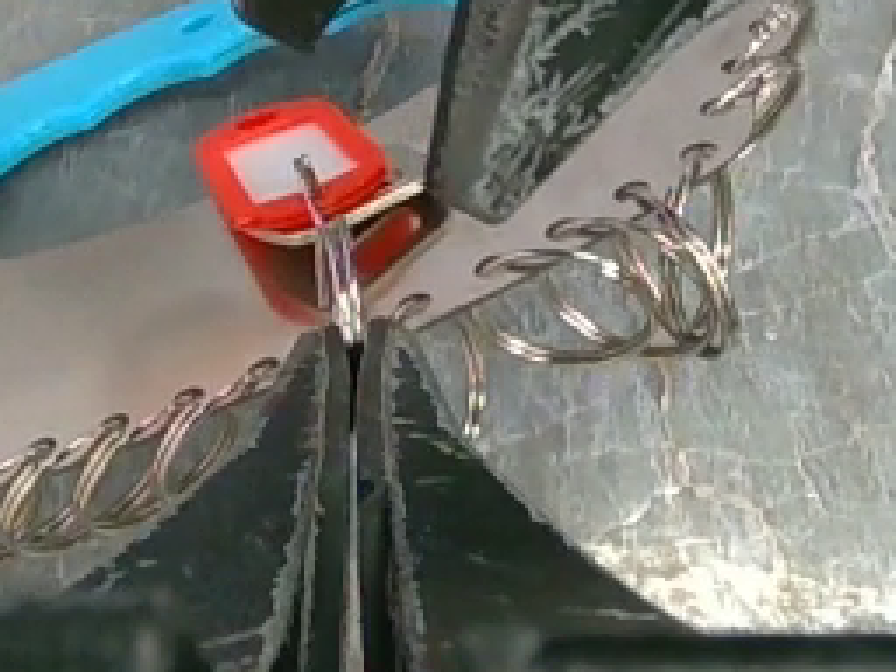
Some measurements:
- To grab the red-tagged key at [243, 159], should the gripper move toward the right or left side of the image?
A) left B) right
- A
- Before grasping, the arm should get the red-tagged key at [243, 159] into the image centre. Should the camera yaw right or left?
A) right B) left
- B
